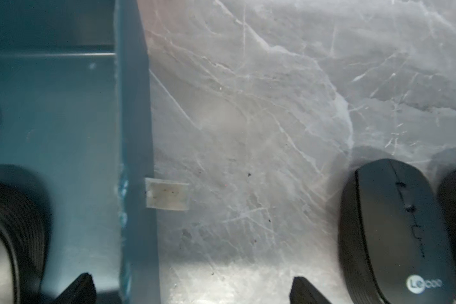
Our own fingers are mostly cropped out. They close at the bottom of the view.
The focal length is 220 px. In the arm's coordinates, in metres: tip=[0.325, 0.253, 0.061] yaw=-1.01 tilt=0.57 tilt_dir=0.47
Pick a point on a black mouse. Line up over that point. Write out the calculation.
Black mouse: at (396, 262)
Going straight down, the gripper lands at: (200, 257)
Offset right in the picture ≈ 0.113 m
Offset up in the picture ≈ 0.003 m
Picture right, in the arm's axes = (cos(yaw), sin(yaw)) = (cos(-1.01), sin(-1.01)) = (0.532, -0.847)
Picture up, in the arm's axes = (-sin(yaw), cos(yaw)) = (0.847, 0.532)
Move = offset right · picture right + offset up · picture up = 0.113 · (0.532, -0.847) + 0.003 · (0.847, 0.532) = (0.063, -0.094) m
Goal = tip + move = (0.325, 0.253) + (0.063, -0.094) = (0.388, 0.159) m
Length of the move = √(0.063² + (-0.094)²) = 0.113 m
Already lined up (within 0.02 m)? 0.113 ≥ 0.02, so no
